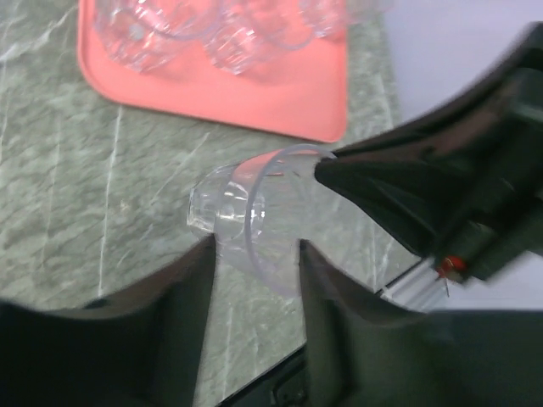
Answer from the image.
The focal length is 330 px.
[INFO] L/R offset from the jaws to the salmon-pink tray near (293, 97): right 0.03 m
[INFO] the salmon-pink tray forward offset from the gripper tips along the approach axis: 0.27 m
